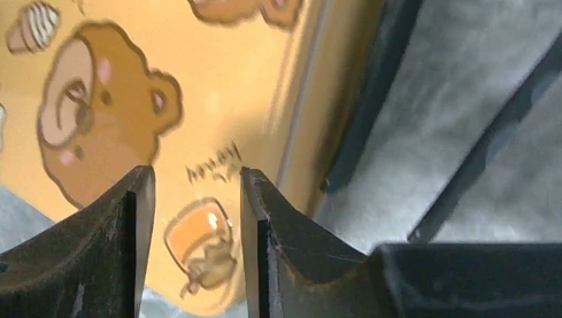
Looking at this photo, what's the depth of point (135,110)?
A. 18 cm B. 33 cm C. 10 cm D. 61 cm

A

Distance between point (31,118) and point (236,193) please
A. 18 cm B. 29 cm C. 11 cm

C

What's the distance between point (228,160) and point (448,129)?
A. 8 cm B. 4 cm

A

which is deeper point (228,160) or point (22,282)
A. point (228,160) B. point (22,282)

A

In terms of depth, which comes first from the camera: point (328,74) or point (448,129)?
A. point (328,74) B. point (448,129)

A

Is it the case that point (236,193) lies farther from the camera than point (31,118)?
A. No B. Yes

A

